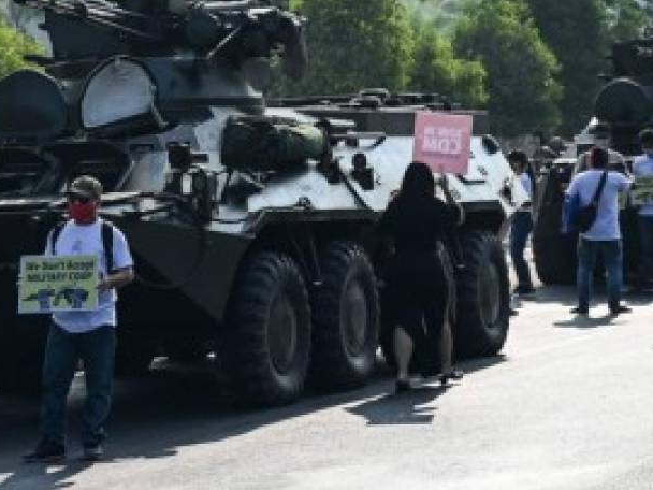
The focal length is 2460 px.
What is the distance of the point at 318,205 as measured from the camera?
57.0ft

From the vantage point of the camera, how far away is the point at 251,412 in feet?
54.1

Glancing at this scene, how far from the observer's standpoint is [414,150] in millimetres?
19636

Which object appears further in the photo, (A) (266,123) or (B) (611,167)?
(B) (611,167)

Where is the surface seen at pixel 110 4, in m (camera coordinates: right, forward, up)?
(-1.67, 18.91, 1.86)

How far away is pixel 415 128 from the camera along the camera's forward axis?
777 inches

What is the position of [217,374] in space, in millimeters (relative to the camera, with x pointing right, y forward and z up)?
(-832, 18763, -988)

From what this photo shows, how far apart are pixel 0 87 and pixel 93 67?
2.90 ft

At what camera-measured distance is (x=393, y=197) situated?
1743 cm

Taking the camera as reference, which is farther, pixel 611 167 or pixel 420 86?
pixel 420 86

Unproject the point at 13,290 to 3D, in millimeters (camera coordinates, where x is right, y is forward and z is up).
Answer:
(-2019, 15792, -295)

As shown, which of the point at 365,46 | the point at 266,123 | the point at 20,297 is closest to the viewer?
the point at 20,297

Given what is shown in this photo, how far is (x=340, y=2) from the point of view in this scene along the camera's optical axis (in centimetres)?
4379

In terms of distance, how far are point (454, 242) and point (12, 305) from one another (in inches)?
203

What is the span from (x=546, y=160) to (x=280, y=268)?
568 inches

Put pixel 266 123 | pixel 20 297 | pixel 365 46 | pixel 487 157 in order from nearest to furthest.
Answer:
1. pixel 20 297
2. pixel 266 123
3. pixel 487 157
4. pixel 365 46

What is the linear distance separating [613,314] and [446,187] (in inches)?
181

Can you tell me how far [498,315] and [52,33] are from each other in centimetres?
435

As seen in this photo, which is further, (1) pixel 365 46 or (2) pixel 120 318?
(1) pixel 365 46

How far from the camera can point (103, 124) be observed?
56.4 ft

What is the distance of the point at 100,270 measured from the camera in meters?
14.3

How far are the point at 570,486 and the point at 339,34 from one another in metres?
31.7

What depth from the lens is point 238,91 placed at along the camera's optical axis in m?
18.2
